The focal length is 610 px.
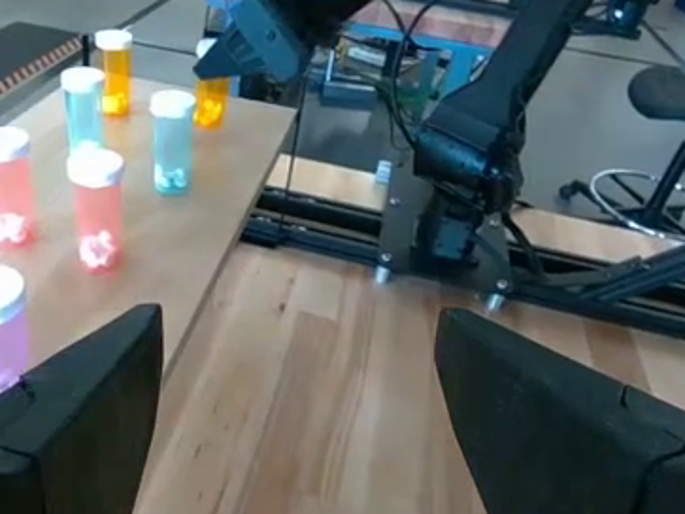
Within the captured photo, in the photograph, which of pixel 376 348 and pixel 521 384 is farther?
pixel 376 348

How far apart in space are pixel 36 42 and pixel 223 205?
11.278 feet

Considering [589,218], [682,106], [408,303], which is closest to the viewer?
[408,303]

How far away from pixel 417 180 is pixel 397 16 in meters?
0.829

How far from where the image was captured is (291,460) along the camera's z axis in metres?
0.423

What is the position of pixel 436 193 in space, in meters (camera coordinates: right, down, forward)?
(0.086, -0.060, 0.588)

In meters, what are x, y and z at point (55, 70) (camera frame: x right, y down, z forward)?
(-1.461, -0.950, 2.915)

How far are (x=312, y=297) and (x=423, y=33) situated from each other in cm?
111.5

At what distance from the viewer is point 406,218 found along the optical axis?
645mm

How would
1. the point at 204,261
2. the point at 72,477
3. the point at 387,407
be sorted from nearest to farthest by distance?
the point at 72,477
the point at 204,261
the point at 387,407

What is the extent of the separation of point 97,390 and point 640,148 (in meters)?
3.382

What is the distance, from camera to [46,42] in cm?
319.5

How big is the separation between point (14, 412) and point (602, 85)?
13.438 ft

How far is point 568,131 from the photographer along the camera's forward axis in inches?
123.25

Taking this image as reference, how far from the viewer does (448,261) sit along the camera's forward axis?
0.604 m

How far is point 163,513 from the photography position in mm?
372

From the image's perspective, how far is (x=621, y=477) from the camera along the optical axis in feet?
0.224

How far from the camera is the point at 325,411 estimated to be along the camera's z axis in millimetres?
462

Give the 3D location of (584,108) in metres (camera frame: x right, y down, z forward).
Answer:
(1.266, -0.790, 3.405)

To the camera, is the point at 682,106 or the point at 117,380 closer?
the point at 117,380

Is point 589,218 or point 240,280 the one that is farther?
point 589,218

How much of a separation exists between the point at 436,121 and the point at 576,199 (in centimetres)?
218.9

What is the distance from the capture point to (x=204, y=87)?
44.0 centimetres
